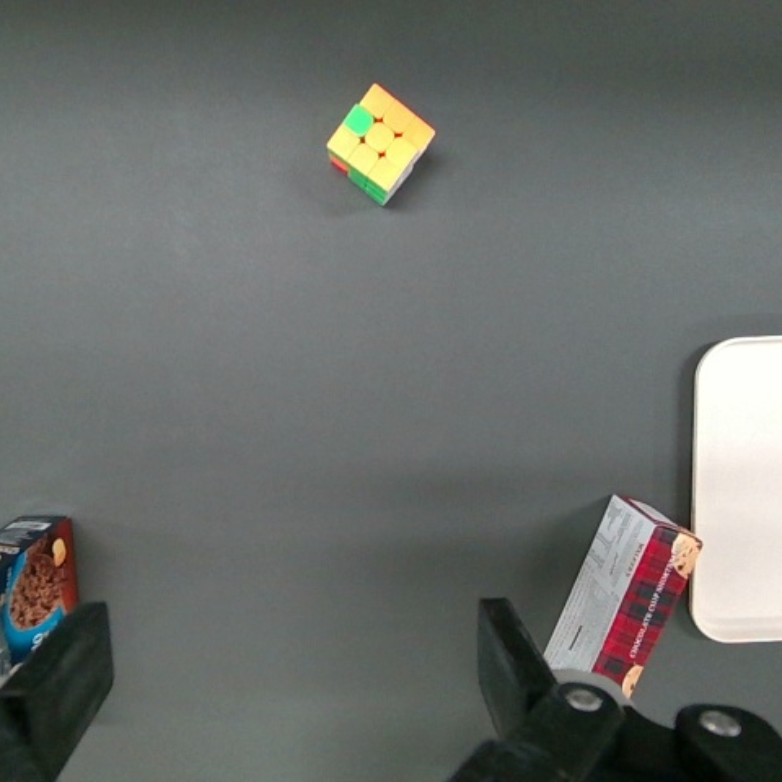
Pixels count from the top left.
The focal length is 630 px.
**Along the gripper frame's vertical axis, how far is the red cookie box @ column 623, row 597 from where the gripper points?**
down by 14.3 cm

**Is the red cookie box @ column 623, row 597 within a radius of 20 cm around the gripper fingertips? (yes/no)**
no

